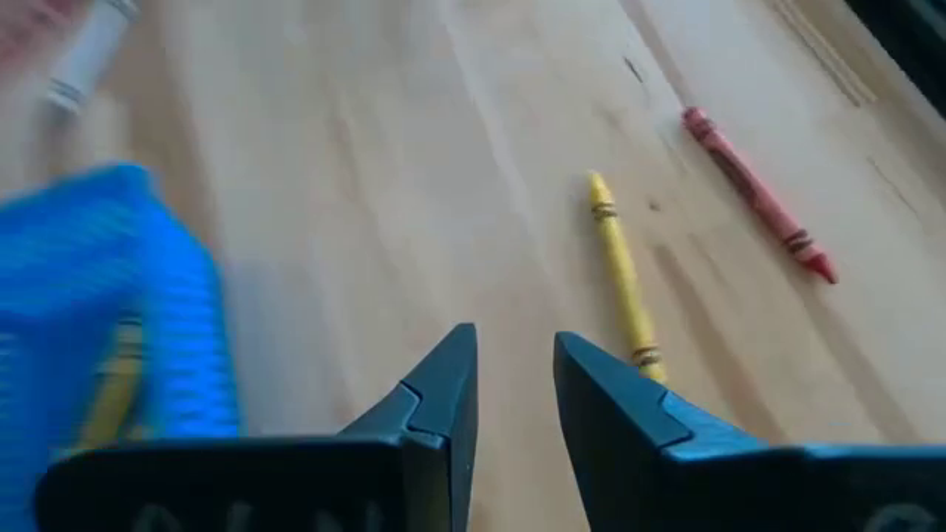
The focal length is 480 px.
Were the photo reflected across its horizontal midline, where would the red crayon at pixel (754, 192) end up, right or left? right
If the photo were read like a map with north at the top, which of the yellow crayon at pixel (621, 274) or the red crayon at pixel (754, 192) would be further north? the red crayon
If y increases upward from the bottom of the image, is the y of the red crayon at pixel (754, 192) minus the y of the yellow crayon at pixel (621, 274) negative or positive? positive
